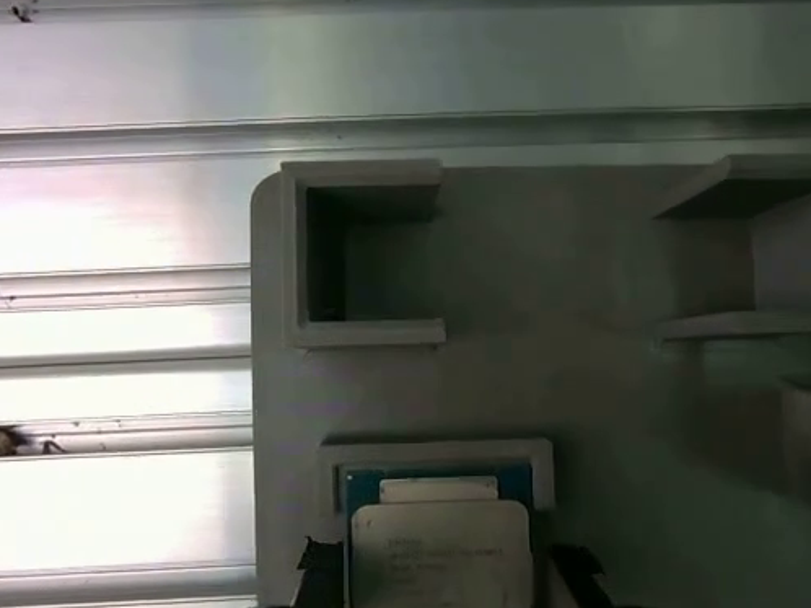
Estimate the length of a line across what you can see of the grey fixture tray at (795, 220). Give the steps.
Physical size ≈ 3.8 cm
Edge pixels: (764, 156), (773, 334)
Size in the image = √((773 − 764)² + (334 − 156)²) = 178 px
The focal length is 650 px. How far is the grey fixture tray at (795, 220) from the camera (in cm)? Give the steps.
Depth = focal length × physical size / size in the image = 650 × 3.8 / 178 = 13.9 cm
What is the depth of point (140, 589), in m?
0.172
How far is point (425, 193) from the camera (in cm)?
14.2
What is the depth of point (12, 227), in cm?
17.4
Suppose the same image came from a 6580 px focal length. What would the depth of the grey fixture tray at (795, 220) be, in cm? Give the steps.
Depth = focal length × physical size / size in the image = 6580 × 3.8 / 178 = 140.5 cm
